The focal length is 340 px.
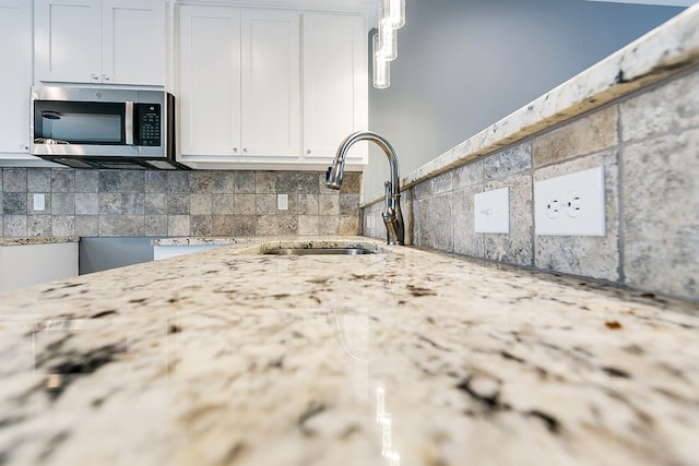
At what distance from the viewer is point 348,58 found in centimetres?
207

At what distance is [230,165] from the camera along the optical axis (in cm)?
216

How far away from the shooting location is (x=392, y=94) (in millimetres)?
2232

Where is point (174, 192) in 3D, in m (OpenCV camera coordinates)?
(-1.15, -0.26, 2.26)

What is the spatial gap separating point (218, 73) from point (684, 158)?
7.15ft

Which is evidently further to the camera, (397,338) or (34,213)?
(34,213)

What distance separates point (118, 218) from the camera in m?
2.23

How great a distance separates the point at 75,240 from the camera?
2143 mm

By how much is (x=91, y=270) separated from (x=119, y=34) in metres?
1.39

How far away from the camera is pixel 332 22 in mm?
2049

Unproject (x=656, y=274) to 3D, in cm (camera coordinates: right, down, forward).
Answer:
(30, 4, 34)

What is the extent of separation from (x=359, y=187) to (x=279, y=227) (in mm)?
618

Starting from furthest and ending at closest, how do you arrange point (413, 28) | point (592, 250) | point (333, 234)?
point (333, 234), point (413, 28), point (592, 250)

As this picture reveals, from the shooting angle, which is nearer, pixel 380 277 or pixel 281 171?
pixel 380 277

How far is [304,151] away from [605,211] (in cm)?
182

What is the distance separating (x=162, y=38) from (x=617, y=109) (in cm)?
226

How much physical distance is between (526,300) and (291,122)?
1.95 metres

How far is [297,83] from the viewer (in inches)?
80.8

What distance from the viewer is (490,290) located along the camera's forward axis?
0.35 metres

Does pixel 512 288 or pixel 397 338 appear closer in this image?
pixel 397 338

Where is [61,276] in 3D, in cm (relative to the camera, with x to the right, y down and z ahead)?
(-171, 26, 204)

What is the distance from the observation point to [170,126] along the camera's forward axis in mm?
1914

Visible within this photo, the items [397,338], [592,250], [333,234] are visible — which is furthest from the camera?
[333,234]
